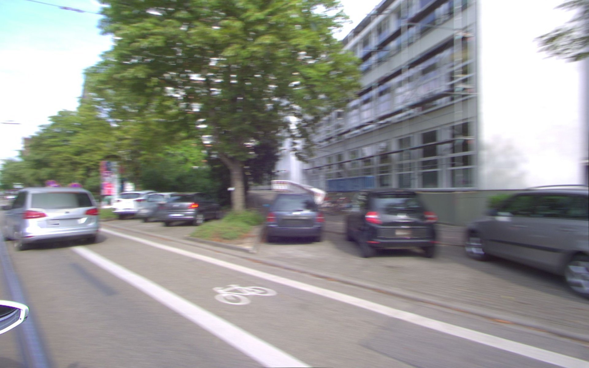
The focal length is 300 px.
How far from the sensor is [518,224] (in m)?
5.28

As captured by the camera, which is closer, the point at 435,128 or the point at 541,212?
the point at 541,212

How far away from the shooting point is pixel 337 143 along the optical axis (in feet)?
77.8

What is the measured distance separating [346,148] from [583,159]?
1283cm

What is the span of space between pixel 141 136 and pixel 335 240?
16.1 meters

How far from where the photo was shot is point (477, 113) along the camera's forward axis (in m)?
12.2

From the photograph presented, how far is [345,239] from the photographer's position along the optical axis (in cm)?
964

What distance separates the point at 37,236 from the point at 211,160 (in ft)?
38.6

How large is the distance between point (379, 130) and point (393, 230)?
519 inches

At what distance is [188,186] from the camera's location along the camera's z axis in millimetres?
25137

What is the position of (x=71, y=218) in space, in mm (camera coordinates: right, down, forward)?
(-6121, 769, 8234)

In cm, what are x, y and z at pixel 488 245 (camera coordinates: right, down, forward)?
(391, 108, 607)

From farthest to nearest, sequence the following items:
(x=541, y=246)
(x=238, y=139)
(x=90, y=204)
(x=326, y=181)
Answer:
(x=326, y=181)
(x=238, y=139)
(x=90, y=204)
(x=541, y=246)

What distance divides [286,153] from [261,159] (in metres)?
11.7

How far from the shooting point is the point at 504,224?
18.4 ft

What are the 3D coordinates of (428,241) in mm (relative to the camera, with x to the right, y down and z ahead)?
(2828, 1060, 6400)

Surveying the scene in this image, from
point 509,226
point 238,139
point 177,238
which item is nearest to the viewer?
point 509,226

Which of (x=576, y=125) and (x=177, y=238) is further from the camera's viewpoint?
(x=576, y=125)

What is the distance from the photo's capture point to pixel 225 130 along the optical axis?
19223 millimetres

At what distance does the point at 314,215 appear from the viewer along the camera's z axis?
818cm

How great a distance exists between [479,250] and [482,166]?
23.0 ft

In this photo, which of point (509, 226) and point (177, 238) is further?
point (177, 238)

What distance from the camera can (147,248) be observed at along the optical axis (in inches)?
327
